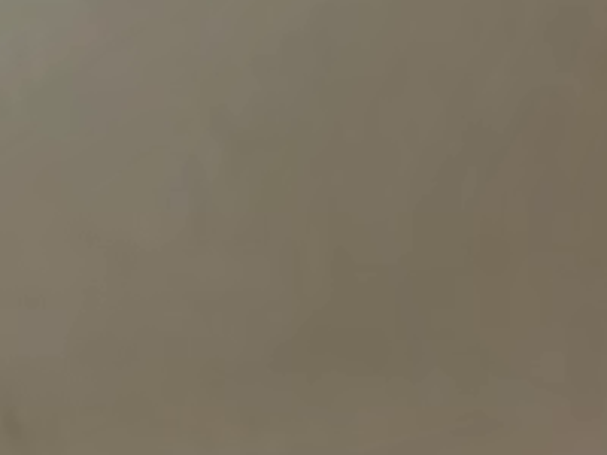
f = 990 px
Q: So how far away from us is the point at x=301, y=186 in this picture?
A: approximately 708 mm
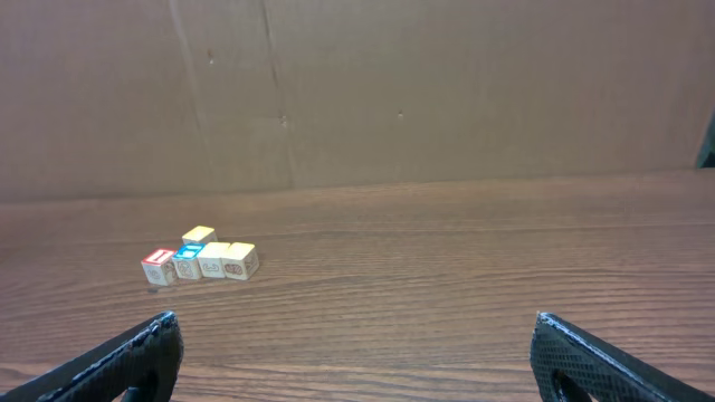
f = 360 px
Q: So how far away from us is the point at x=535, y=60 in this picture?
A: approximately 525 mm
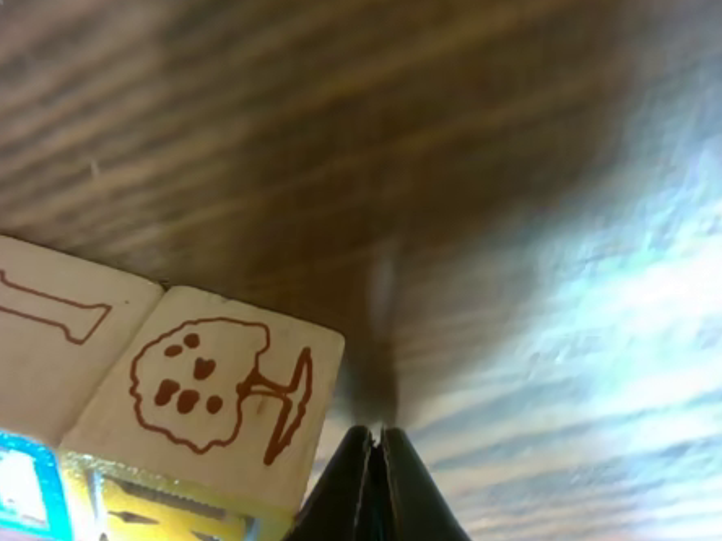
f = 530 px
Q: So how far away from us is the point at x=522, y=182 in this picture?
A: approximately 65 mm
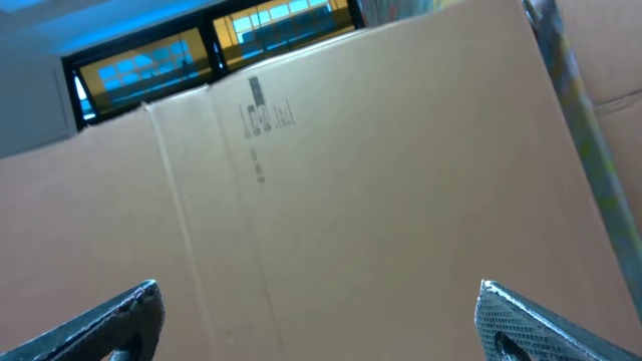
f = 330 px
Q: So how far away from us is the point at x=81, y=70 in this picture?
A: approximately 2626 mm
